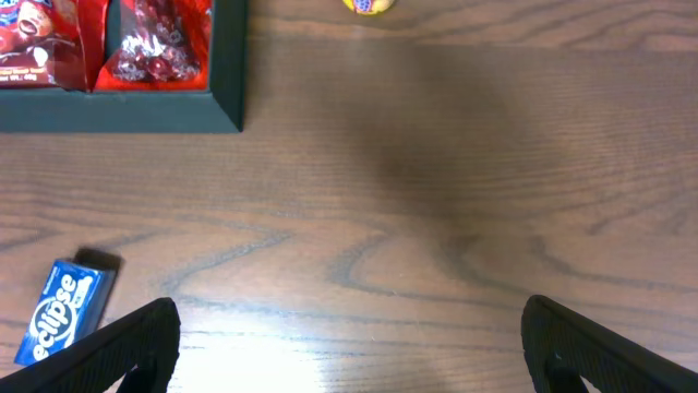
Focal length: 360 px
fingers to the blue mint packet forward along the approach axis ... 126 millimeters
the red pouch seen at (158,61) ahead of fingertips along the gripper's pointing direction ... 221 millimeters
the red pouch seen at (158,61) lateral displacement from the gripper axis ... left 148 millimeters
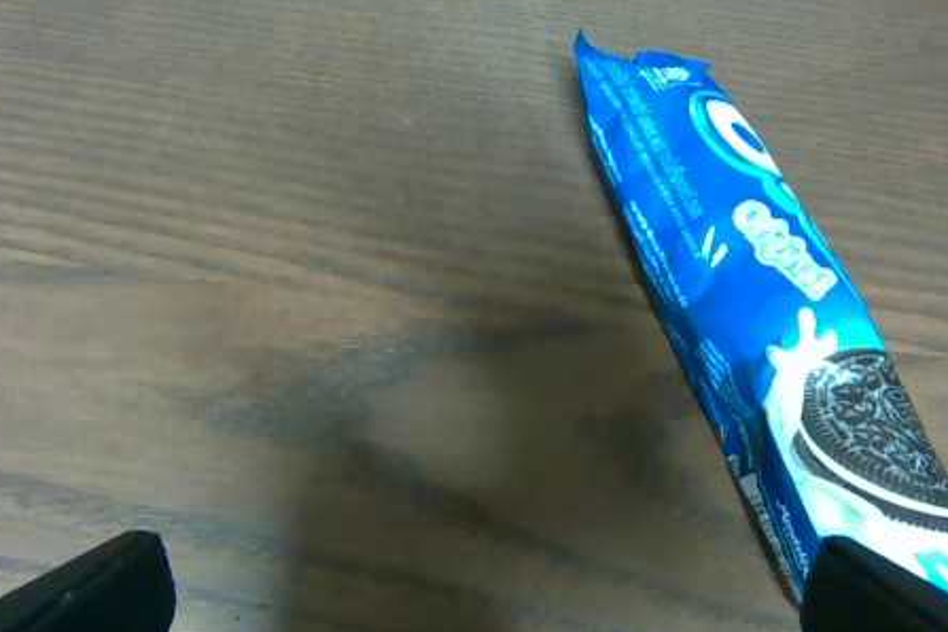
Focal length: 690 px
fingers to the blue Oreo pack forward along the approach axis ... 57 millimeters
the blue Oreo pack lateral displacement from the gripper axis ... right 81 millimeters
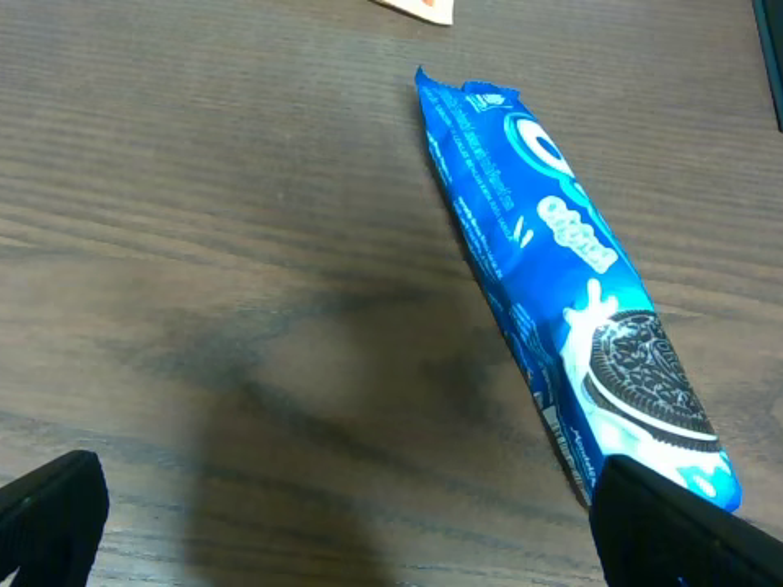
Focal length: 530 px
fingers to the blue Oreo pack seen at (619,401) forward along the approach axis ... 56 millimeters
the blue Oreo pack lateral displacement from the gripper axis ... right 82 millimeters
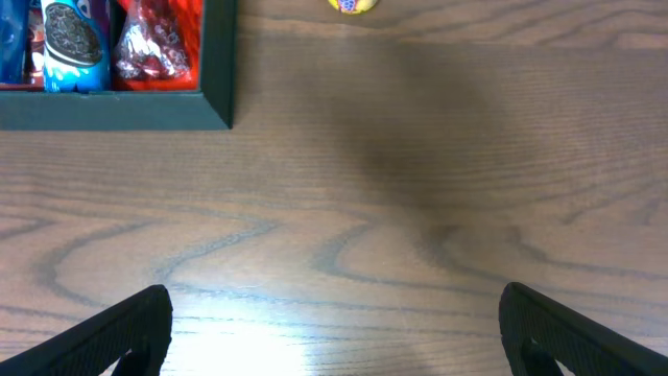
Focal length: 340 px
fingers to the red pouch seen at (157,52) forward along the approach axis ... 221 millimeters
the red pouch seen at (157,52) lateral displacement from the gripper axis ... left 143 millimeters
